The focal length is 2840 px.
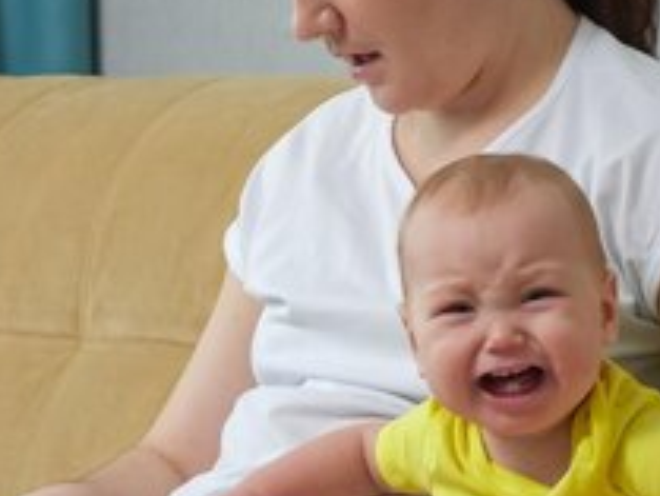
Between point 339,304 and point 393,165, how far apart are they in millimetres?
106

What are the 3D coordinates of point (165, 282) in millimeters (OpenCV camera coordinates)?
(-141, 30, 2428)

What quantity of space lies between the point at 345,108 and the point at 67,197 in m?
0.60

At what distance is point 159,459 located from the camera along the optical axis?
205cm

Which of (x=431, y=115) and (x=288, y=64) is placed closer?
(x=431, y=115)

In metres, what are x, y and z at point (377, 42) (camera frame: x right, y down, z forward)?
(0.03, -0.13, 1.87)

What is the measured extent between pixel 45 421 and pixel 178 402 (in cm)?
43

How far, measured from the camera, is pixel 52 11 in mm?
3503

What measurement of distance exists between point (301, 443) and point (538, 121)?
26cm

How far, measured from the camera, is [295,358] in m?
1.94

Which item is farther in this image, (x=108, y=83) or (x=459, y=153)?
(x=108, y=83)

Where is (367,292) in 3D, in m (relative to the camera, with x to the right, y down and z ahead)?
(0.03, 0.03, 1.89)

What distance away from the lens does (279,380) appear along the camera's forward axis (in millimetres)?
1962

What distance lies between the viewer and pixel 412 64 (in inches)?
73.5

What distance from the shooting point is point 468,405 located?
166cm

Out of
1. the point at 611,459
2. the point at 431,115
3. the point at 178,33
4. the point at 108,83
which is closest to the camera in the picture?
the point at 611,459

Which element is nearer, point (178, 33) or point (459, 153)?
point (459, 153)

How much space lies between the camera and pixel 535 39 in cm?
190

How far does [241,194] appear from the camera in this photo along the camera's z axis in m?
2.29

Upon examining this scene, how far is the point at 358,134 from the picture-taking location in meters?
2.01

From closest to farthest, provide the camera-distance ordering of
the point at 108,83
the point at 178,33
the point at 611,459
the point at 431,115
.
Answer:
the point at 611,459 < the point at 431,115 < the point at 108,83 < the point at 178,33

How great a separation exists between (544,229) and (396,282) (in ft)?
0.83

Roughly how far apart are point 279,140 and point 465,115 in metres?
0.36
